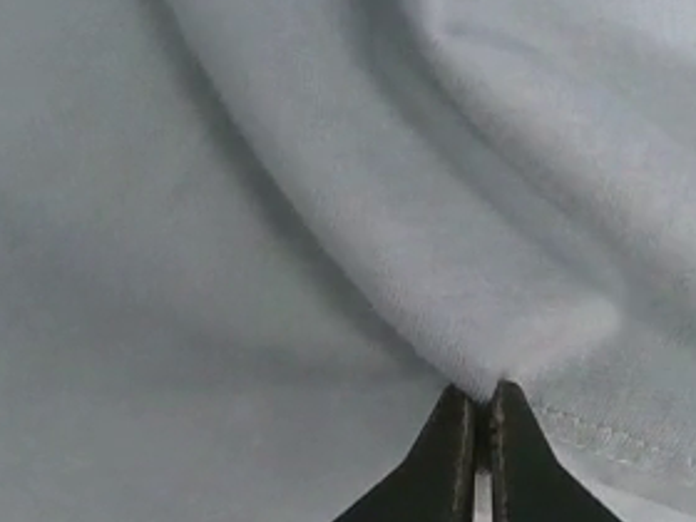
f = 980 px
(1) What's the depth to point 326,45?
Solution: 130 mm
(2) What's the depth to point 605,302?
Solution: 148 mm
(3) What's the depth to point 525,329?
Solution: 147 mm
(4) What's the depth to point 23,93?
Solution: 133 mm
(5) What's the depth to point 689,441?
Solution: 159 mm
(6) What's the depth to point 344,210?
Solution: 139 mm
